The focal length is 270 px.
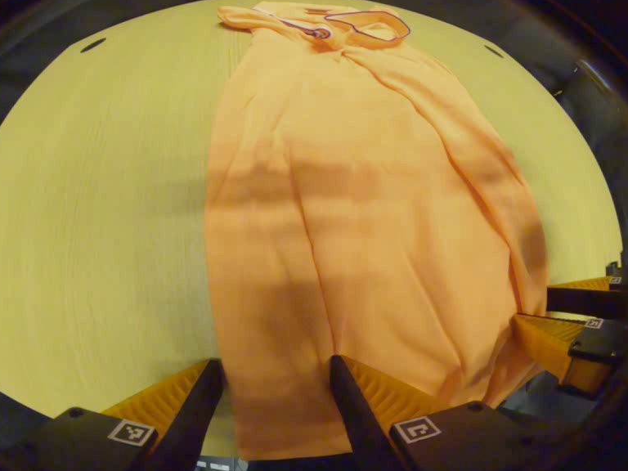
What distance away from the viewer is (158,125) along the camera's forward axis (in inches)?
6.20

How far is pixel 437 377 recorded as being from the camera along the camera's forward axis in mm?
135

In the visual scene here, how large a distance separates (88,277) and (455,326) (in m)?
0.238

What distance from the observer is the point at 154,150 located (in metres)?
0.150

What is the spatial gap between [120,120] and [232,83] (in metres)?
0.103

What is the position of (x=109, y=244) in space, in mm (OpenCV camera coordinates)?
(-126, 5, 127)

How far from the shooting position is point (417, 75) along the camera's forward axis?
19.6cm

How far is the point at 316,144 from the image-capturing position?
0.155m

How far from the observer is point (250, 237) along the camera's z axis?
5.55 inches

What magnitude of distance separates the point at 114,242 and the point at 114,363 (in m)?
0.089

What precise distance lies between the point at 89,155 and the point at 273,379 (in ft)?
0.763

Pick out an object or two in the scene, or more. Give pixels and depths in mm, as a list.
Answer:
- wooden table (81, 213): 130 mm
- orange shirt (357, 221): 148 mm

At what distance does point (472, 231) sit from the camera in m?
0.154

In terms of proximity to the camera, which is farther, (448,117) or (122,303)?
(448,117)

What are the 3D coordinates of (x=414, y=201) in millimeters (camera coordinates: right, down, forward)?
(63, -24, 155)

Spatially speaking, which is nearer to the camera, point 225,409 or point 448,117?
point 225,409

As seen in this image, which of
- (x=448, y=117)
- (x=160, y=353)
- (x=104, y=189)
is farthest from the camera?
(x=448, y=117)

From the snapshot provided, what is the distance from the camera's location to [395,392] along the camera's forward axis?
0.094m
